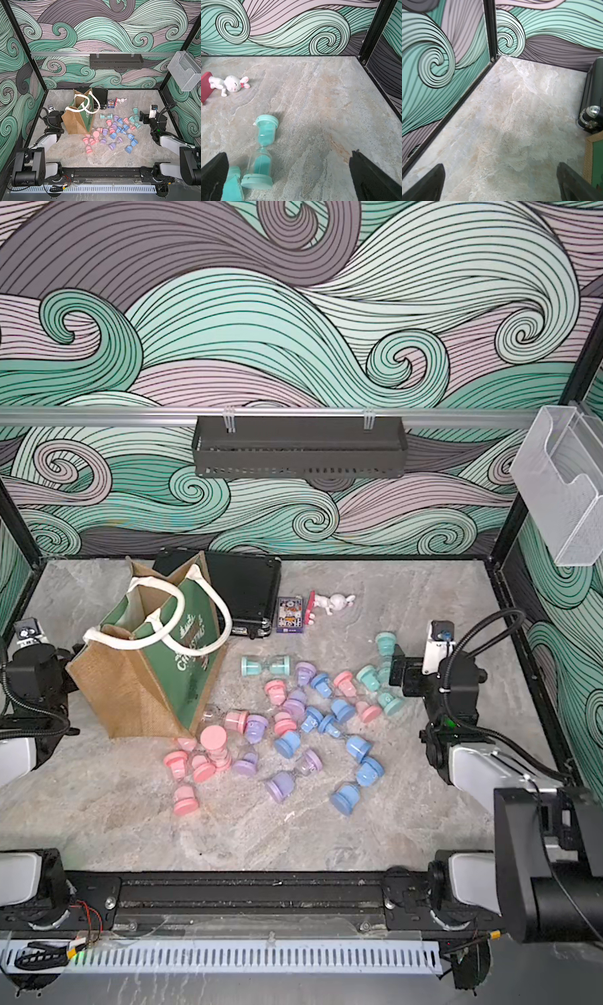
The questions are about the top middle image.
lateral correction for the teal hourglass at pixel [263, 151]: left
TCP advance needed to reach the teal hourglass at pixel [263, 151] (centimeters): 8.0
